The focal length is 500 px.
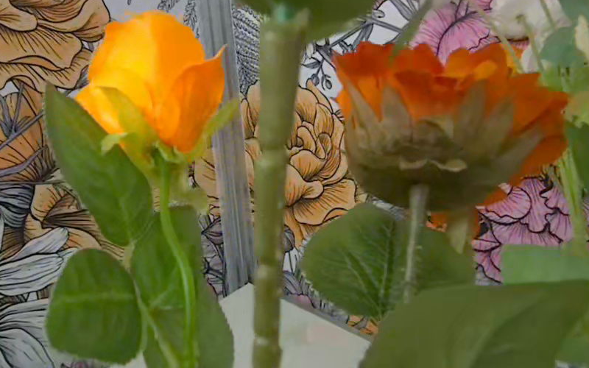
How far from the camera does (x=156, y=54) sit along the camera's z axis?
18.3cm

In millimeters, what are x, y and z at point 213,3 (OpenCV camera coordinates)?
(-127, -264, 750)

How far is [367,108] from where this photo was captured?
0.592ft

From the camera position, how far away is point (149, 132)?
0.585ft

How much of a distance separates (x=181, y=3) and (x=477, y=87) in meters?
0.65

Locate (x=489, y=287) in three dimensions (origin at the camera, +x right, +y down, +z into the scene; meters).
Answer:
(0.058, 0.028, 0.153)

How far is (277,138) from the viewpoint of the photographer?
0.07m

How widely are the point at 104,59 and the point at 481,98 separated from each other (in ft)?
0.46

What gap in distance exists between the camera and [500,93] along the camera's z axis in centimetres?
17.0

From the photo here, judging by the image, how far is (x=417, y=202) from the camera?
0.640 ft

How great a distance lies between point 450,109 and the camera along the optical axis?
169mm

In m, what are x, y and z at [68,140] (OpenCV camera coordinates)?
(-0.079, -0.014, 0.166)

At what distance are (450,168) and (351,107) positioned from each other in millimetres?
42

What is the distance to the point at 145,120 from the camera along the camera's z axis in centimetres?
17.8

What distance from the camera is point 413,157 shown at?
0.18m
